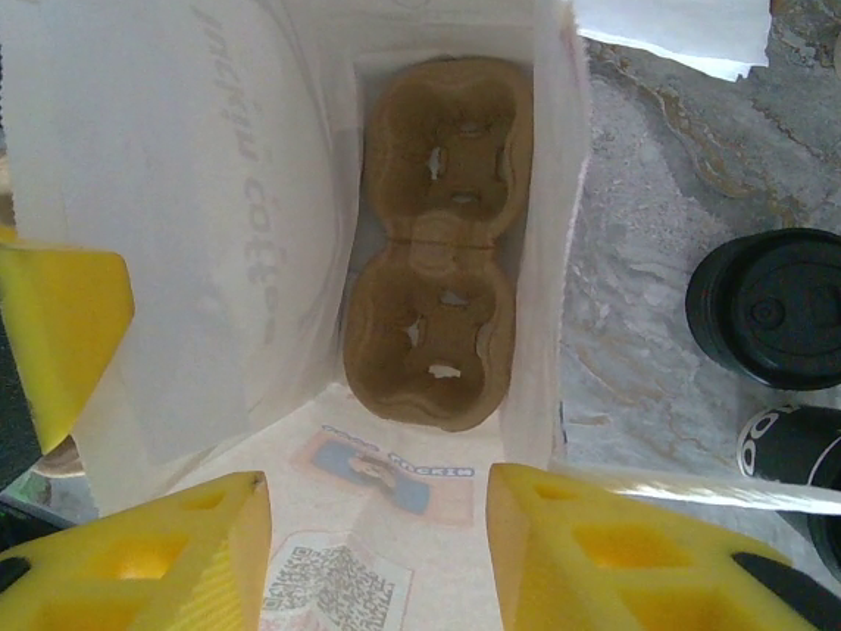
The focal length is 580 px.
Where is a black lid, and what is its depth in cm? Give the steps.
Pixel: (784, 296)
Edge pixels: (783, 231), (783, 387)
Apparent size = 387 - 231 = 156 px
Physical size: about 8.5 cm
Distance from the camera = focal length * physical size / apparent size = 580 * 8.5 / 156 = 31.6 cm
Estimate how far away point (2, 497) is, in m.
0.437
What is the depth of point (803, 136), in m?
0.356
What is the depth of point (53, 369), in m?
0.095
